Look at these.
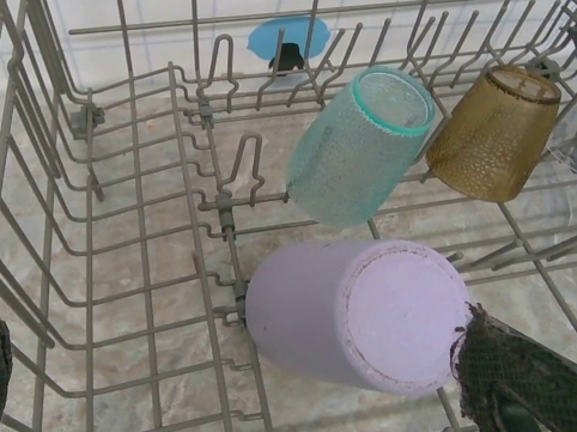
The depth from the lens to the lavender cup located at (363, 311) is 18.3 cm.
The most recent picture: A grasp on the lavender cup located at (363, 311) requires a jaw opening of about 6.3 cm.
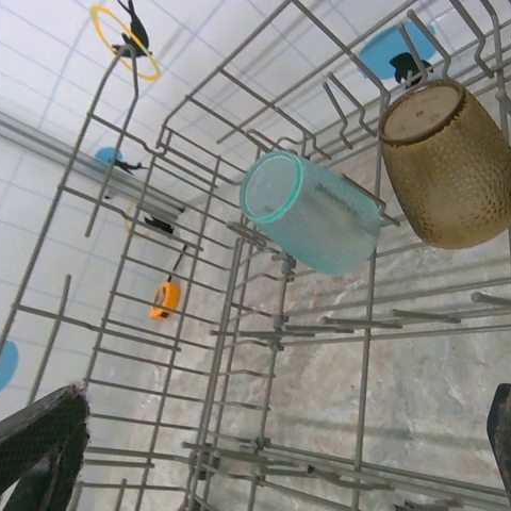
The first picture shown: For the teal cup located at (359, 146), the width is 6.7 cm.
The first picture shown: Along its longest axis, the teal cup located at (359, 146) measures 11.5 cm.
